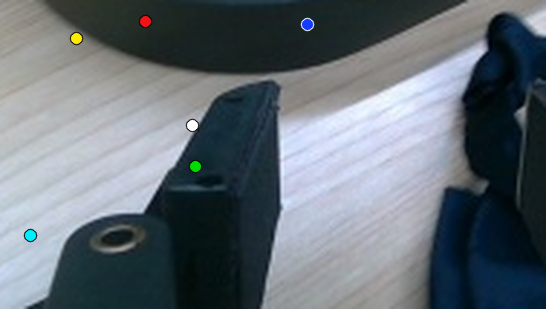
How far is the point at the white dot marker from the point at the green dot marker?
8.7 cm.

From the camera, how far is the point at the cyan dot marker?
15.2 cm.

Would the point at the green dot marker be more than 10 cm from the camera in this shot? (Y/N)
N.

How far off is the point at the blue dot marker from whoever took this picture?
15.5 cm.

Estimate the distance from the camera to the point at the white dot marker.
16.6 cm.

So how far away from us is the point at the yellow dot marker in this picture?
17.8 cm.

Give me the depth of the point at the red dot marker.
15.7 cm.

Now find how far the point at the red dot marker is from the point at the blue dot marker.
4.0 cm.

